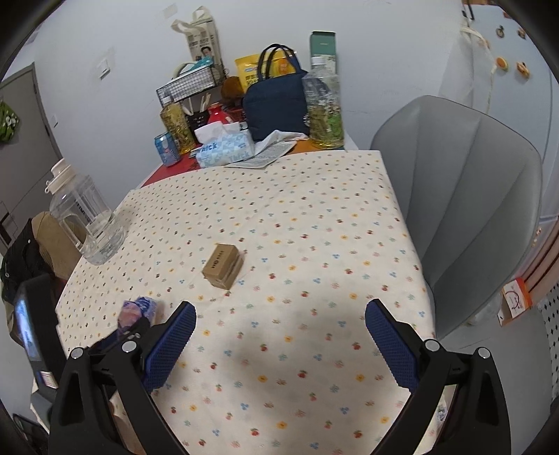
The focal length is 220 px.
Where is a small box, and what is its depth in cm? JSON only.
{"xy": [224, 264], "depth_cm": 24.0}
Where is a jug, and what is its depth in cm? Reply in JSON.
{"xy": [97, 234], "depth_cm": 31.5}
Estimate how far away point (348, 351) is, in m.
0.176
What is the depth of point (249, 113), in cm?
52.2
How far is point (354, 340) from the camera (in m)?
0.183
